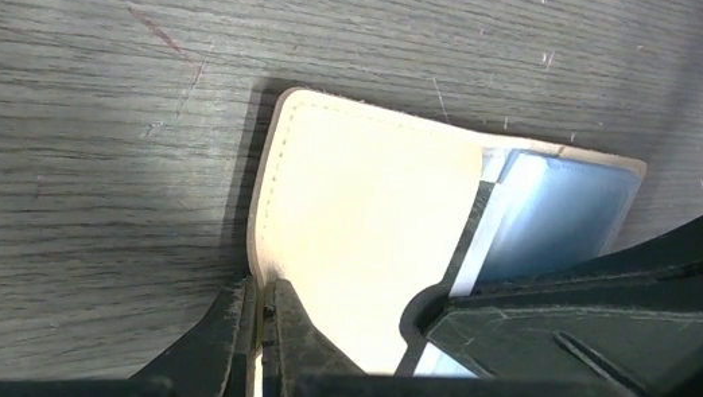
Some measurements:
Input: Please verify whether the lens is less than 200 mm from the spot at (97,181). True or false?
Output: true
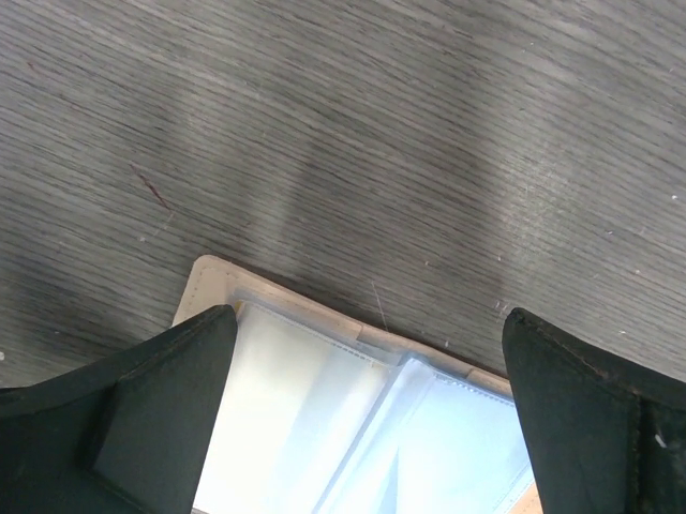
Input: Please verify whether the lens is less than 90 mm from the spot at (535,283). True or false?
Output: false
